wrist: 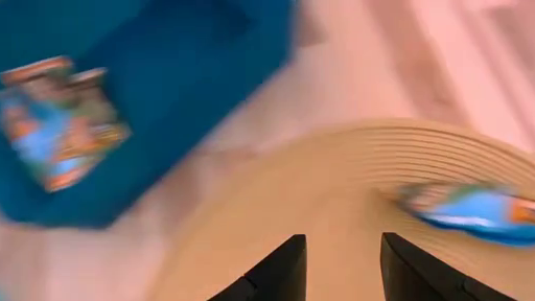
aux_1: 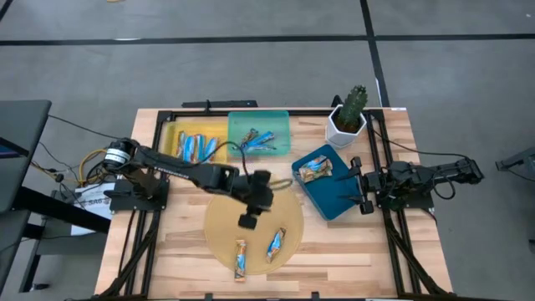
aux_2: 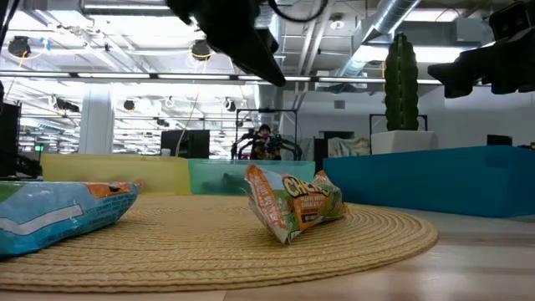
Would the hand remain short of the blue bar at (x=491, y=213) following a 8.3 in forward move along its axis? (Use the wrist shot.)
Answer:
No
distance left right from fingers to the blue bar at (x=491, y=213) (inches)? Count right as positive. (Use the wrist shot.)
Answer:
4.2
